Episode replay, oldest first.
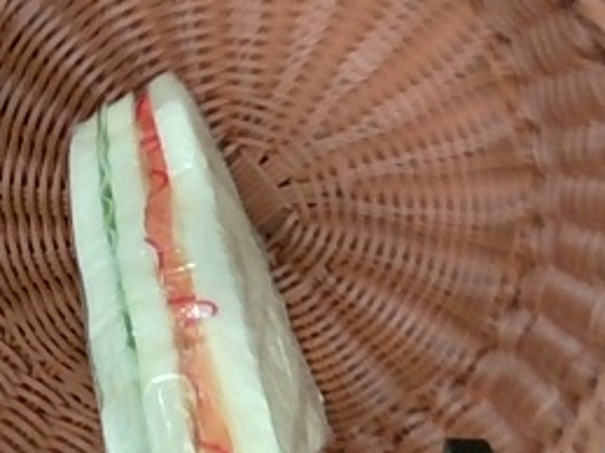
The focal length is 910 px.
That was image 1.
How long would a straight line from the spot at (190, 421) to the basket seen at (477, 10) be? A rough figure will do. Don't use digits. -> seventeen centimetres
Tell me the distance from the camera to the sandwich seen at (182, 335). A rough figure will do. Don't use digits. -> twenty-six centimetres
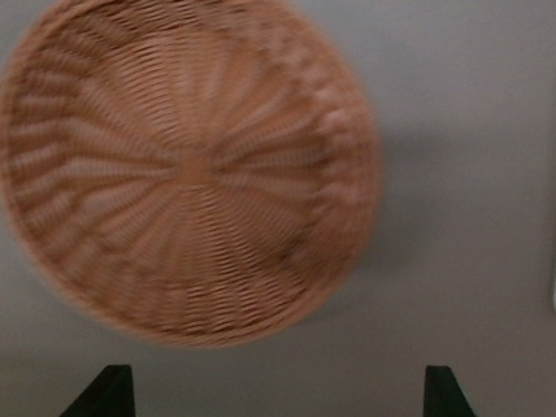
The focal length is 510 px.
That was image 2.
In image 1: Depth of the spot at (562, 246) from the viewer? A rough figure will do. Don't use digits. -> thirty-three centimetres
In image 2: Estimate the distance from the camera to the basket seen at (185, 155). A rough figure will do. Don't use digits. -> forty-three centimetres
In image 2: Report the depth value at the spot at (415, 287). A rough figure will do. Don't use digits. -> forty-six centimetres
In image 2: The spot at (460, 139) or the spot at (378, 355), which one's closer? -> the spot at (460, 139)
